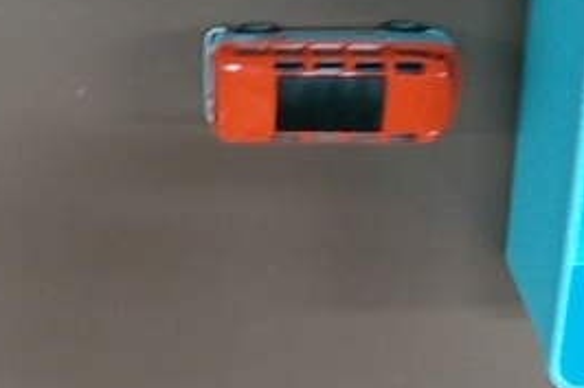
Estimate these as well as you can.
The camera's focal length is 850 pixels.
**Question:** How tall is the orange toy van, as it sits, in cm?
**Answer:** 6.4 cm

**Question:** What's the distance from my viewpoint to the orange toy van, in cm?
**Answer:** 37.7 cm

